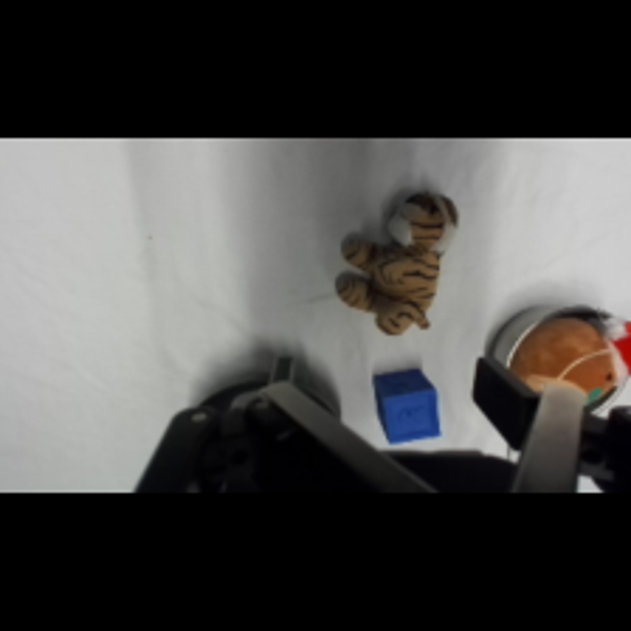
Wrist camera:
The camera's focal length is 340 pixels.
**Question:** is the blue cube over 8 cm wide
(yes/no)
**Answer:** no

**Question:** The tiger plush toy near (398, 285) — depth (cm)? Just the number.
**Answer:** 30.1

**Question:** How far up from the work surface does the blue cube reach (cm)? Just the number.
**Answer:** 4.9

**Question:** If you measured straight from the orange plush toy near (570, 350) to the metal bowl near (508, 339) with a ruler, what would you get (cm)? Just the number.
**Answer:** 5.6

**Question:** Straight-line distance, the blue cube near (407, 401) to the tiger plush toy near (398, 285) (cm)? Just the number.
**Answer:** 12.4

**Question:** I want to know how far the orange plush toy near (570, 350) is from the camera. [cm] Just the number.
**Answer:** 31.3

